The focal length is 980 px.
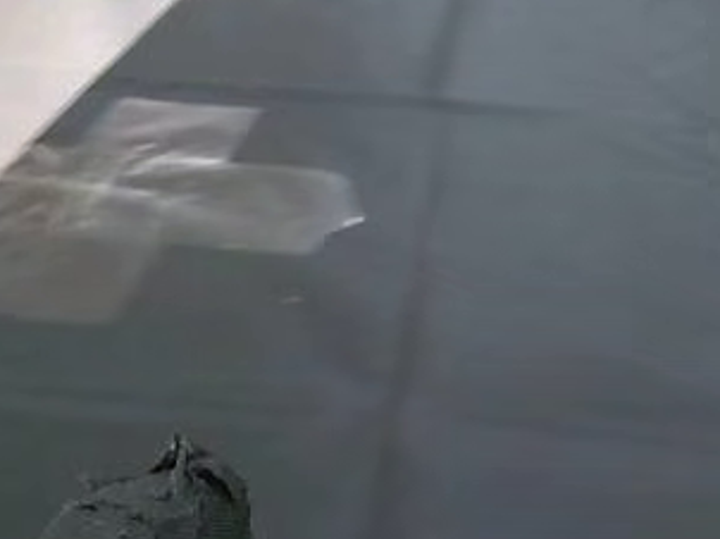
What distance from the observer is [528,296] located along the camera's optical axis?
0.274 meters

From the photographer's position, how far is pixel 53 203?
0.319 meters

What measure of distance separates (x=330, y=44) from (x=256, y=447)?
0.254 metres

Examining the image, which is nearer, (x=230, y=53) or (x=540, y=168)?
(x=540, y=168)

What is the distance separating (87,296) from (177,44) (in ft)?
0.612

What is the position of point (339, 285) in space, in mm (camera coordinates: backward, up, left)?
(-278, -5, 5)

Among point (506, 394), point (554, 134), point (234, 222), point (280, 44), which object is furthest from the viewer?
point (280, 44)

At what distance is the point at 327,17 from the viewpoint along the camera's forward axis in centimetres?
46.3

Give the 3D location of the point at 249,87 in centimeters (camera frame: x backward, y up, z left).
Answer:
(-39.4, 6.9, 4.1)

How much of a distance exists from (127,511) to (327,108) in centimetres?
30.8

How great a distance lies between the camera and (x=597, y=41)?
1.450 feet

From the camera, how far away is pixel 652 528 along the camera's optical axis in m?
0.202

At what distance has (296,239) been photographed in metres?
0.298

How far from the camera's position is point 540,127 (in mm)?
369

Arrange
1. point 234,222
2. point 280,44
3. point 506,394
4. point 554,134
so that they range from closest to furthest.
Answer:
point 506,394 → point 234,222 → point 554,134 → point 280,44

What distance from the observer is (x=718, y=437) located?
223 millimetres

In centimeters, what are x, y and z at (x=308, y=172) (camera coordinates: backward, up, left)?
(-33.5, 3.1, 1.6)

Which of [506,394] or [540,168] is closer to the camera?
[506,394]

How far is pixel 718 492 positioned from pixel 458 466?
2.34 inches

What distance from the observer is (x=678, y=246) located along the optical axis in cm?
29.6

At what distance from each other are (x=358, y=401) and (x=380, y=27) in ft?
0.857

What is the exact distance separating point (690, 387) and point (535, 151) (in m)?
0.135

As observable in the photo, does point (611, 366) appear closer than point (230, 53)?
Yes
